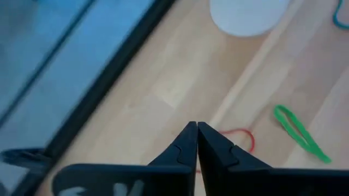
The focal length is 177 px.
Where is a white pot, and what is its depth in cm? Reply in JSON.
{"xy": [248, 15], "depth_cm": 24.1}
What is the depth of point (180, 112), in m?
0.234
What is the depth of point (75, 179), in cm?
3.6
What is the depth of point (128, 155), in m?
0.236
